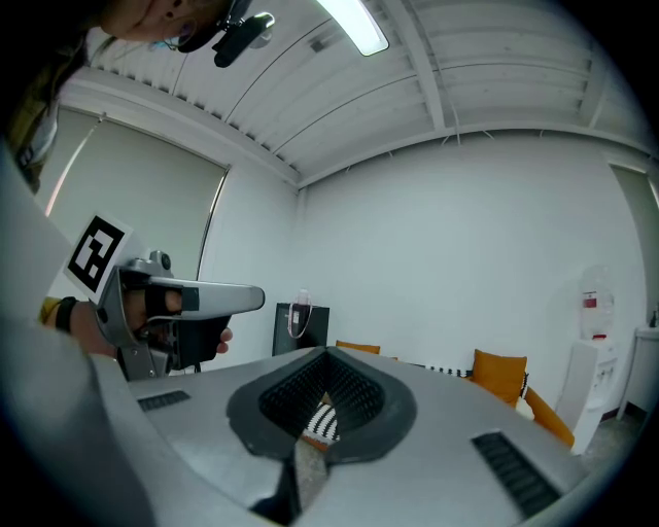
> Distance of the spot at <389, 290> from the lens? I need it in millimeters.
1257 mm
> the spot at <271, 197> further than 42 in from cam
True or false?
true
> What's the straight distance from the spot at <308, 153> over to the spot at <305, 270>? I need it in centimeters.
150 cm
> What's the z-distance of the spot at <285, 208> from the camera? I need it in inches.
78 in
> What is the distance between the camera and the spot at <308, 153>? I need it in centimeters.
173 cm
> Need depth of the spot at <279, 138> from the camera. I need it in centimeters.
148 cm
